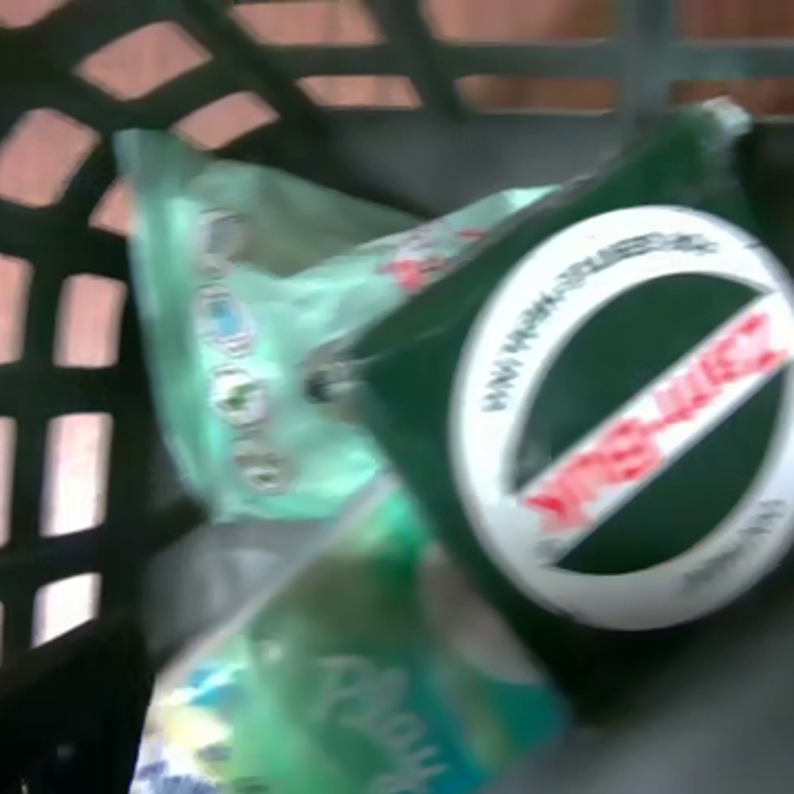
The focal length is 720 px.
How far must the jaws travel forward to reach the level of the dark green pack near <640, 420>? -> around 0.018 m
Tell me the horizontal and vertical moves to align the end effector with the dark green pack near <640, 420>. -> 0.023 m to the right and 0.025 m up
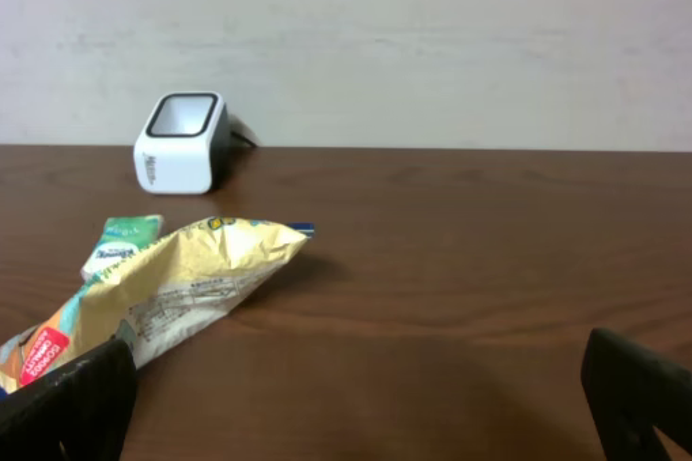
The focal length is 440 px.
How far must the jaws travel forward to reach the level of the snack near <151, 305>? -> around 0.160 m
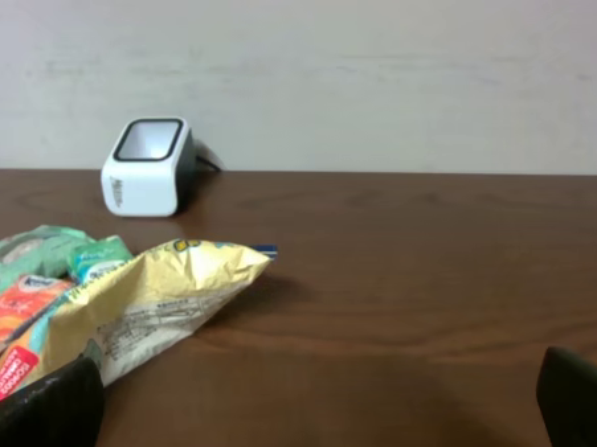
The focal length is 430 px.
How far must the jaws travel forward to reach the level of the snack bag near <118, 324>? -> around 0.160 m
